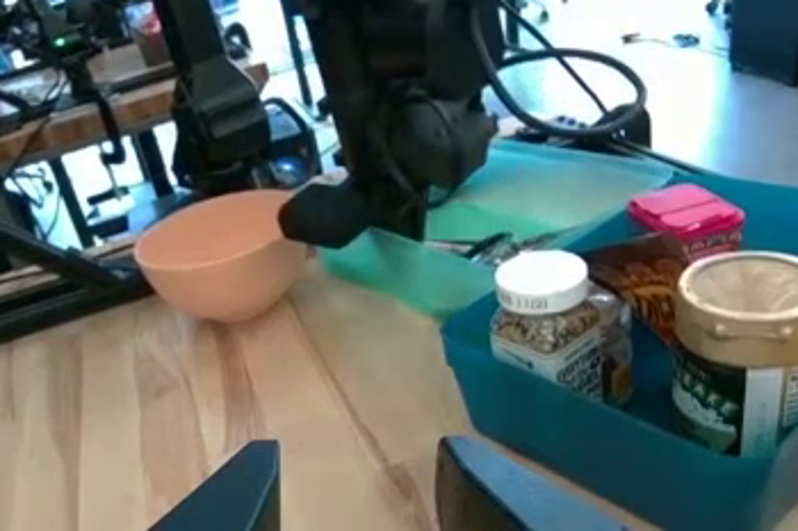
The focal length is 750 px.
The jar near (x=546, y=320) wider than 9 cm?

No.

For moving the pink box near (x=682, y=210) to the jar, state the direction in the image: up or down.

Down.

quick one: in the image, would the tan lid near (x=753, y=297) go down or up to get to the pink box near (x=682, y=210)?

Up.

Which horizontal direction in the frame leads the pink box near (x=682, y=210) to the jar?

Left.

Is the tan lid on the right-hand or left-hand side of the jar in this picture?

Right.

